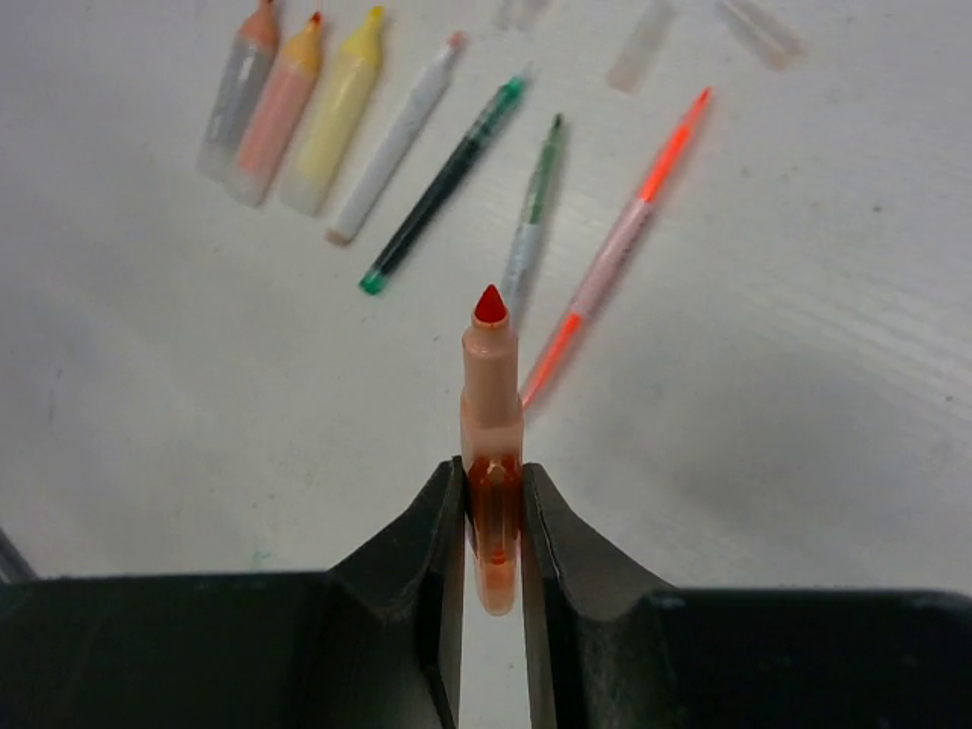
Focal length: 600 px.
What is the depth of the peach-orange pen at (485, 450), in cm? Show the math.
True span ≈ 1.3 cm
Edges: (462, 450), (521, 450)
Span in pixels = 521 - 462 = 59 px
Depth = focal length * true span / span in pixels = 600 * 1.3 / 59 = 13.2 cm
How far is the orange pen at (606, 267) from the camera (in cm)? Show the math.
True span ≈ 13.7 cm
Edges: (528, 406), (707, 89)
Span in pixels = sqrt((707 - 528)^2 + (406 - 89)^2) = 364 px
Depth = focal length * true span / span in pixels = 600 * 13.7 / 364 = 22.6 cm
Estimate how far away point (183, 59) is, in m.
0.354
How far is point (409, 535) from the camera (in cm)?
9.2
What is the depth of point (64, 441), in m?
0.417
